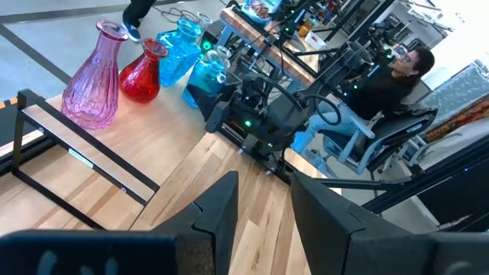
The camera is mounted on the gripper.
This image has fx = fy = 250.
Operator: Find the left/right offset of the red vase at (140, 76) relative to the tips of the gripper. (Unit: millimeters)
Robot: 186 millimeters to the left, approximately.
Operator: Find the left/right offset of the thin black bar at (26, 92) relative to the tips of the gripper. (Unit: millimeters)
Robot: 276 millimeters to the left, approximately.
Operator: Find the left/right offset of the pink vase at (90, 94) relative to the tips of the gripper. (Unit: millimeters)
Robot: 213 millimeters to the left, approximately.
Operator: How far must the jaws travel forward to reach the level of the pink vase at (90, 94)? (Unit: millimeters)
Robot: 222 millimeters.
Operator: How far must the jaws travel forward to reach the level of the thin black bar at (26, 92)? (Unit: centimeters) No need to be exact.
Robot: Something like 20 centimeters.
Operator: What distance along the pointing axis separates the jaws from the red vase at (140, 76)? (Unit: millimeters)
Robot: Close to 321 millimeters.
